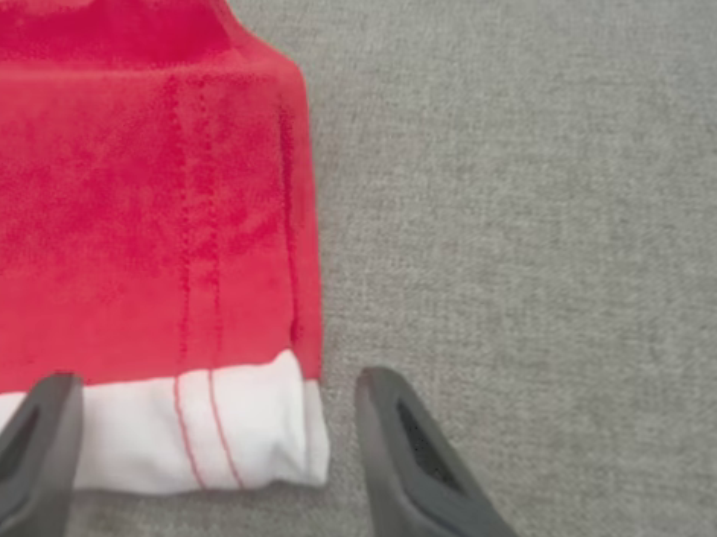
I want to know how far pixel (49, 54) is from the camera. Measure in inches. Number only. 6.5
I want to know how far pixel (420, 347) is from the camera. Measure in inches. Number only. 4.7
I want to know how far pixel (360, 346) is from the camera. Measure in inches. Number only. 4.7
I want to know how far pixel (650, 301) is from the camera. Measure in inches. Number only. 4.9
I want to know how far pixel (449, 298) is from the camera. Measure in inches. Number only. 5.0
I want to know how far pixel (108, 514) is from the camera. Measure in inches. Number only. 4.0
